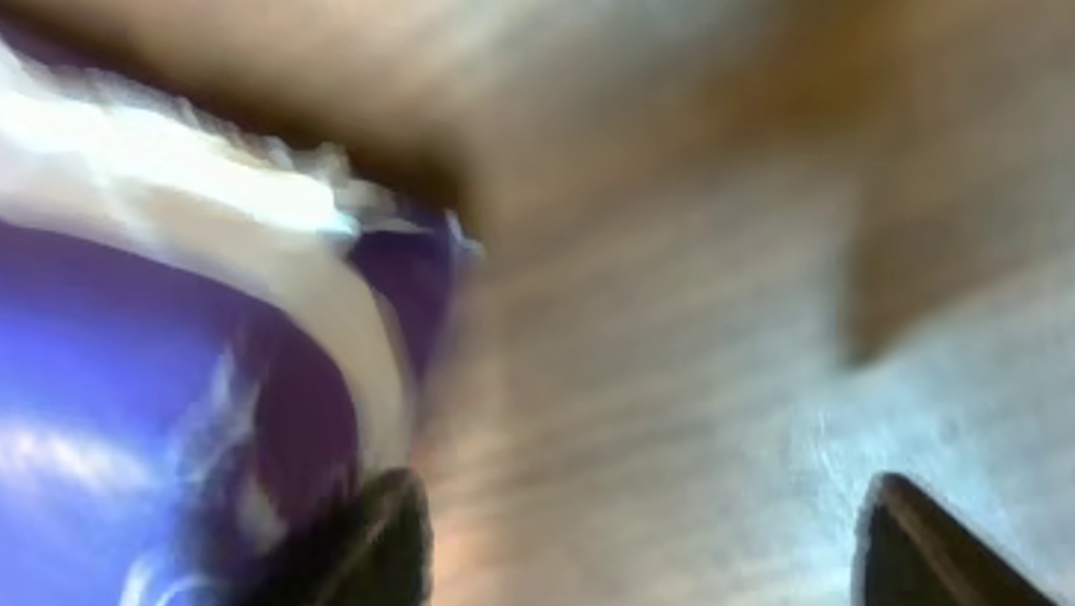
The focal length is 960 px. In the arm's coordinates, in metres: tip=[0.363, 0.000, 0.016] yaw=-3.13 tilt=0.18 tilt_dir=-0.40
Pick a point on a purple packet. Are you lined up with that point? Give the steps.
Purple packet: pixel (1, 385)
Where the gripper would land: (673, 380)
Gap right in the picture ~ -0.068 m
Gap up in the picture ~ 0.011 m
Picture right, in the arm's axes = (cos(yaw), sin(yaw)) = (cos(-3.13), sin(-3.13)) = (-1.000, -0.012)
Picture up, in the arm's axes = (-sin(yaw), cos(yaw)) = (0.012, -1.000)
Move = gap right * picture right + gap up * picture up = -0.068 * (-1.000, -0.012) + 0.011 * (0.012, -1.000) = (0.068, -0.010) m
Goal = tip + move = (0.363, 0.000) + (0.068, -0.010) = (0.431, -0.010) m
Length of the move = sqrt(0.068**2 + (-0.010)**2) = 0.069 m
Lined up (within 0.02 m)? 0.069 >= 0.02, so no
